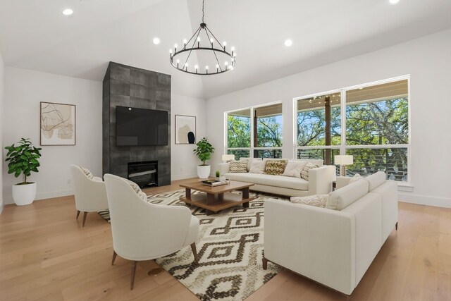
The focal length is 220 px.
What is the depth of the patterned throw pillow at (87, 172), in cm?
326.2
